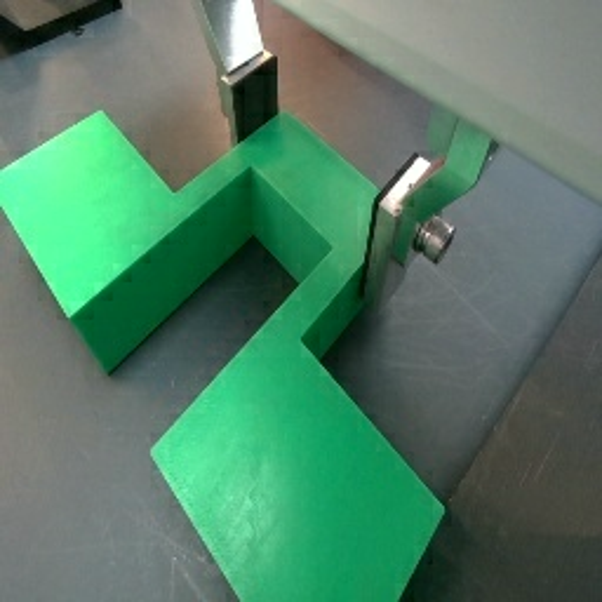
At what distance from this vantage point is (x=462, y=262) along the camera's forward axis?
16.0 centimetres

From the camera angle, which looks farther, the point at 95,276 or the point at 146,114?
the point at 146,114

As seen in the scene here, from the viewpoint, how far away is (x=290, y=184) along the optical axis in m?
0.14

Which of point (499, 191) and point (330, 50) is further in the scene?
point (330, 50)

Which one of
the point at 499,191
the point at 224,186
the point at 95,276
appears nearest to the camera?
the point at 95,276

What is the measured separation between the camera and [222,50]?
5.03 inches

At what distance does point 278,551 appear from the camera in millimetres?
84

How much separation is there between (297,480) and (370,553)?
0.02 meters

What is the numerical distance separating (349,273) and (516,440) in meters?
0.07

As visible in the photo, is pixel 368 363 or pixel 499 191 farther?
pixel 499 191

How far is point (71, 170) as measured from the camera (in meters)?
0.14

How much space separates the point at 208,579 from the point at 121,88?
0.617ft

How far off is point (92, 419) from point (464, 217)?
166mm

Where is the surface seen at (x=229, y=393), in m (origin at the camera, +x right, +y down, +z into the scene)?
(-0.018, 0.019, 0.100)

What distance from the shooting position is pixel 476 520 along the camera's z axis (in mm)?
107

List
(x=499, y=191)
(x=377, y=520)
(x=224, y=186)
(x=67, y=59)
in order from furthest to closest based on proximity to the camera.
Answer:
(x=67, y=59) → (x=499, y=191) → (x=224, y=186) → (x=377, y=520)

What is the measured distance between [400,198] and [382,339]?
0.05m

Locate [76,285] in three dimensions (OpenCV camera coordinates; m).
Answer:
(-0.068, -0.003, 0.114)

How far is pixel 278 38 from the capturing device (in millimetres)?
224

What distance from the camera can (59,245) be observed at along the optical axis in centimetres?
12.2

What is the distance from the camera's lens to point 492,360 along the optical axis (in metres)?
0.14

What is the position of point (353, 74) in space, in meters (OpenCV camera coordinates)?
(0.035, -0.099, 0.212)

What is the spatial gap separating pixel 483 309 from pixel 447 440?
48mm
